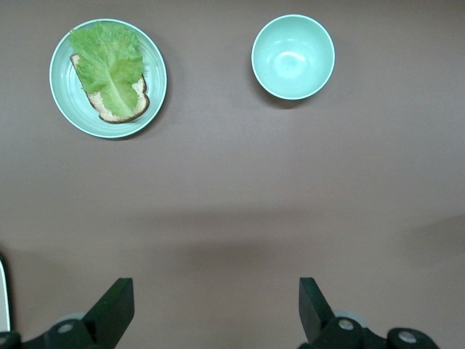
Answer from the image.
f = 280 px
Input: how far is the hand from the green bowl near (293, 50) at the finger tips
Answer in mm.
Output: approx. 449 millimetres
